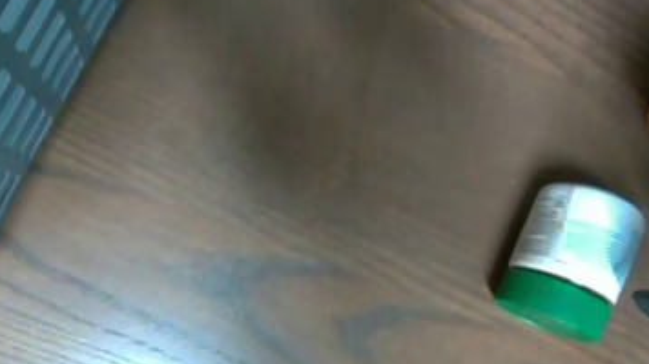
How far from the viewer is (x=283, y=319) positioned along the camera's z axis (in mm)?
375

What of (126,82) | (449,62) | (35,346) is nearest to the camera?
(35,346)

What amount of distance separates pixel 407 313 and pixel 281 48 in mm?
194

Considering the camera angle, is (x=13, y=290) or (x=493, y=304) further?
(x=493, y=304)

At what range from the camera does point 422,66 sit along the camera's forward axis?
0.413m

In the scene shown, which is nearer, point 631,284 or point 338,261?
point 338,261

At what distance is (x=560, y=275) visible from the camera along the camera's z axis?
0.347m

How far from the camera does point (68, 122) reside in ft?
1.212

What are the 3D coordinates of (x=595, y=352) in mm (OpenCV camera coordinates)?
(189, 119, 407)

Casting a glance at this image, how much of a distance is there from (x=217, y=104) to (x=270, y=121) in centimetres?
3.5

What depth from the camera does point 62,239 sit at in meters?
0.359

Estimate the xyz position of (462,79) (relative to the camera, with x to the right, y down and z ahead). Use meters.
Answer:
(0.094, -0.070, 0.417)

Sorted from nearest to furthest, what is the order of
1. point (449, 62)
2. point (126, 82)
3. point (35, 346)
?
point (35, 346) → point (126, 82) → point (449, 62)

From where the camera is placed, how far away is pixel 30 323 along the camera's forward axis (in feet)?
1.145

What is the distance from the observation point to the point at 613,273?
0.347 meters

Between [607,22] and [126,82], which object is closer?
[126,82]

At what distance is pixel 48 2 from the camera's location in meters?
0.240

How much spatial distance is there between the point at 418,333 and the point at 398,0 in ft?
0.740

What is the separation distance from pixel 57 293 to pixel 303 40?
0.225 metres

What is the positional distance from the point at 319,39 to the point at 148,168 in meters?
0.141

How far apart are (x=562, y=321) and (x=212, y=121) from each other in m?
0.247

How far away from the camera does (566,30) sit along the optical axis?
0.436 m

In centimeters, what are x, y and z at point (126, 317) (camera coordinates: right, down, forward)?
(-12.3, 8.5, 35.9)
